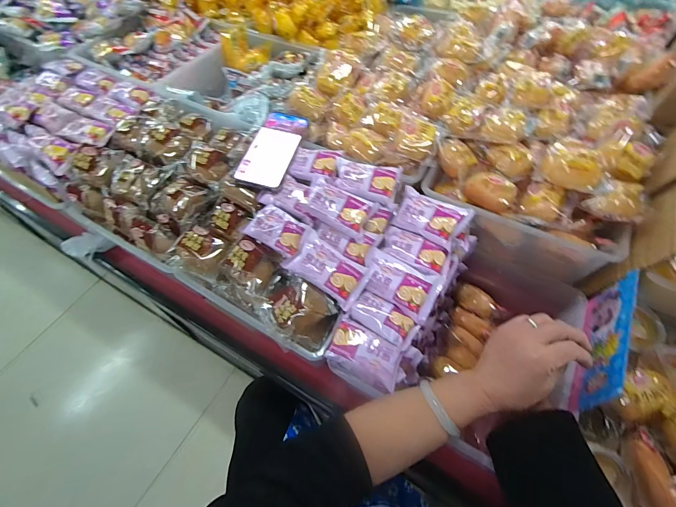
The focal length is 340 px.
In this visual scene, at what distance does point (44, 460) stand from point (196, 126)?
146.9 cm

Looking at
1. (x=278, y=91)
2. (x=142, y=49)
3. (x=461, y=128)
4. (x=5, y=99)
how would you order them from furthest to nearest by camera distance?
(x=142, y=49) > (x=5, y=99) > (x=278, y=91) > (x=461, y=128)

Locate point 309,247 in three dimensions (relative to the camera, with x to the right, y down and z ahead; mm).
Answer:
(-40, -8, 466)

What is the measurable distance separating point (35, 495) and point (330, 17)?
6.139 ft

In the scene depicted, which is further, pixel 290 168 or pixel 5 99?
pixel 5 99

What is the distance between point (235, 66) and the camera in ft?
2.55

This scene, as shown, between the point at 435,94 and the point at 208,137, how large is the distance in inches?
16.56

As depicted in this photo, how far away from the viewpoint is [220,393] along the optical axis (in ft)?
3.72

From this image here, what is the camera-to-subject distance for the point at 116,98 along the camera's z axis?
70.8 centimetres

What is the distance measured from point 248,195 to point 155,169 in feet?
0.64

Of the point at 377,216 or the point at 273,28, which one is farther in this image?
the point at 273,28

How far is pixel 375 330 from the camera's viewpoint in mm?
446

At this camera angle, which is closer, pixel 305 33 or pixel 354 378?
pixel 354 378

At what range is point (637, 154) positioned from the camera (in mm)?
478

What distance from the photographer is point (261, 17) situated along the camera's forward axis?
79.7 centimetres

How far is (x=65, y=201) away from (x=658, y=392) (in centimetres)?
96.9

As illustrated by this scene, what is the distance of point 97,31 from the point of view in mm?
849

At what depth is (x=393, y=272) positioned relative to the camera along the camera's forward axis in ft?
1.50

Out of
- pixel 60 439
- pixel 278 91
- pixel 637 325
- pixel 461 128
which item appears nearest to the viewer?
pixel 637 325

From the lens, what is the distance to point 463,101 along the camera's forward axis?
567 mm

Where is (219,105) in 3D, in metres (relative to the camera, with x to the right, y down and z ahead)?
(-0.272, -0.341, 0.774)

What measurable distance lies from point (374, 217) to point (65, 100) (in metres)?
0.71

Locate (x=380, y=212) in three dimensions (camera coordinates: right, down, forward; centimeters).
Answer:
(6.4, -6.2, 50.4)
